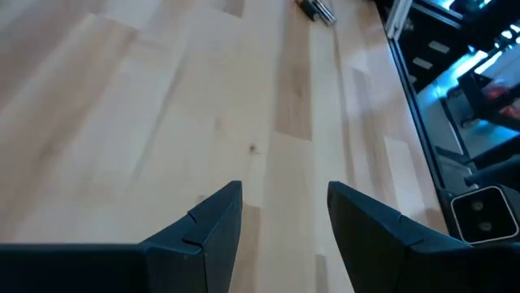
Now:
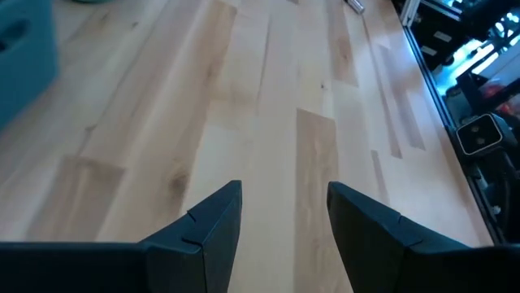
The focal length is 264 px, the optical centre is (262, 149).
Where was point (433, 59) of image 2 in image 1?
[427, 74]
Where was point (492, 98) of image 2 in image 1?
[496, 100]
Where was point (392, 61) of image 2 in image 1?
[368, 91]
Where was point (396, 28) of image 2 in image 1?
[379, 41]
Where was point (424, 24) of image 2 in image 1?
[416, 32]
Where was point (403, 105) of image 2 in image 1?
[377, 161]
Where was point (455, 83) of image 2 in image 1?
[456, 83]
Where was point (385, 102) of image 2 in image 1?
[351, 161]
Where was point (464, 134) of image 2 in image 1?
[462, 208]
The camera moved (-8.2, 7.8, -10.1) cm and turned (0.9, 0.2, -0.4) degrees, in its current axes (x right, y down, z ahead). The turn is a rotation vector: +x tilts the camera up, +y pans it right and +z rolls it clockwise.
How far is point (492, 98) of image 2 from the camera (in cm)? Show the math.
In image 1: (496, 100)
Lens distortion: small
Corrected for the turn = (496, 100) rotated by (-0.9, -0.2, 0.4) degrees = (494, 106)
Disparity in y = 106 - 98 = 8 px, too small to triangulate
Depth ≈ 202.4 cm
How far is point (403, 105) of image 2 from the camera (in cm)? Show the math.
In image 1: (377, 161)
Lens distortion: small
Corrected for the turn = (377, 161) rotated by (-0.9, -0.2, 0.4) degrees = (376, 166)
Disparity in y = 166 - 105 = 61 px
Pixels from centre = 166 - 149 = 17 px
Depth = (focal length * move down - pixels from centre * move ahead) / disparity = (264 * 7.8 - 17 * (-10.1)) / 61 = (2059.2 - (-171.7)) / 61 = 2230.9 / 61 = 36.6 cm
